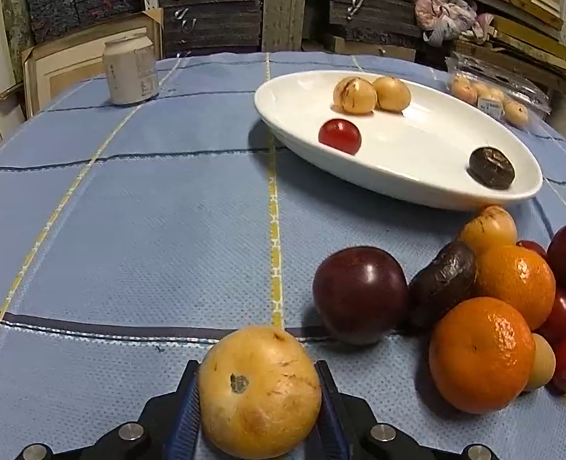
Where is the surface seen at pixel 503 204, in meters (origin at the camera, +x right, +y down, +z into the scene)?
(0.139, -0.022, 0.176)

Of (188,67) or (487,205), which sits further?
(188,67)

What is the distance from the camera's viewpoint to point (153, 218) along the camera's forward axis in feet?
0.644

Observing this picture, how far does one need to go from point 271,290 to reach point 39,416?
0.126 meters

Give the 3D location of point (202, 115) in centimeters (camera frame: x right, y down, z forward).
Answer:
(-8.0, -12.2, 32.5)

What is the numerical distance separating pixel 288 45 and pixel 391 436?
142.8 centimetres

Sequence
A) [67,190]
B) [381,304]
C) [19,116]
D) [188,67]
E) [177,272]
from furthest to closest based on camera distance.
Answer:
[19,116]
[188,67]
[67,190]
[177,272]
[381,304]

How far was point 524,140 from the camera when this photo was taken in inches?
14.81

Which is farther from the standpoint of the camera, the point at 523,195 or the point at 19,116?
the point at 19,116

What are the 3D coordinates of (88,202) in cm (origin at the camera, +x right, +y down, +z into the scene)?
(-13.9, -2.5, 21.0)

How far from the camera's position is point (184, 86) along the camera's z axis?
41.3 cm

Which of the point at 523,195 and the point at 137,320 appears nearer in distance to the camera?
the point at 137,320

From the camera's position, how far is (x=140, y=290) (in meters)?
0.154

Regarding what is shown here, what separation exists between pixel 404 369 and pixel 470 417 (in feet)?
0.130

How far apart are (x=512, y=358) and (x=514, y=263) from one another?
0.160ft

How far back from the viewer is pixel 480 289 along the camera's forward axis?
0.131 m

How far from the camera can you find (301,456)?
100mm

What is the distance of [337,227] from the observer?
0.195m

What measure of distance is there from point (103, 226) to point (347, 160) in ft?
0.505

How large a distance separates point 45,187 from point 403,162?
0.971 ft

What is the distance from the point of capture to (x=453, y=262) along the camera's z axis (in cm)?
12.7

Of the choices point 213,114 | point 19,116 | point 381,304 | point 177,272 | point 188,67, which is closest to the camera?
point 381,304

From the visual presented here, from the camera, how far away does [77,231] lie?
7.35 inches
